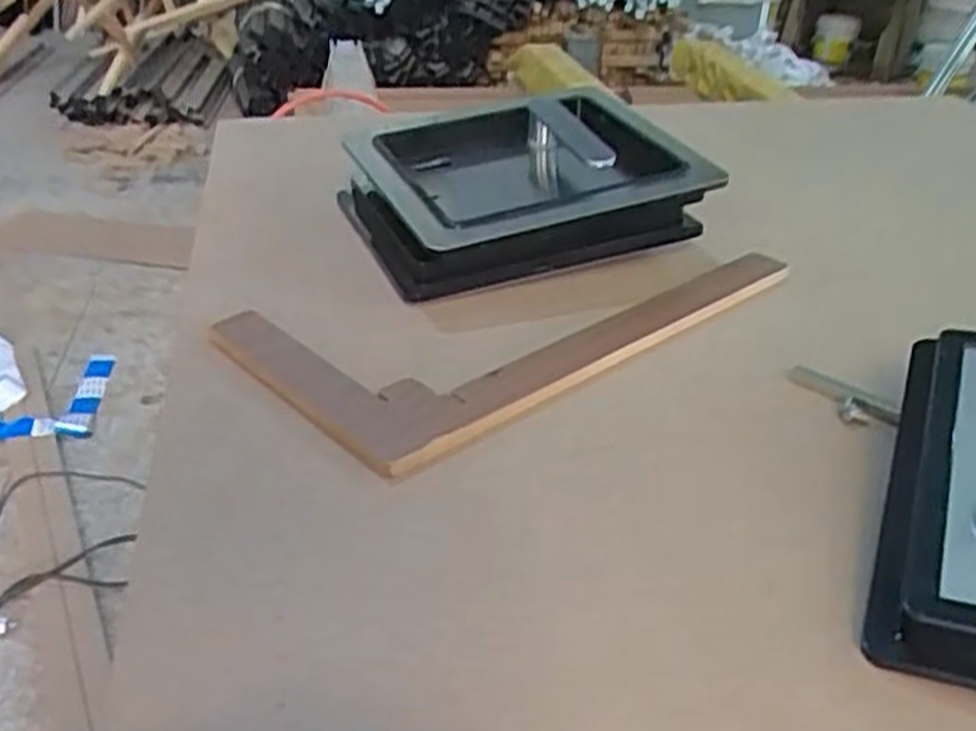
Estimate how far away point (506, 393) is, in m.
0.571
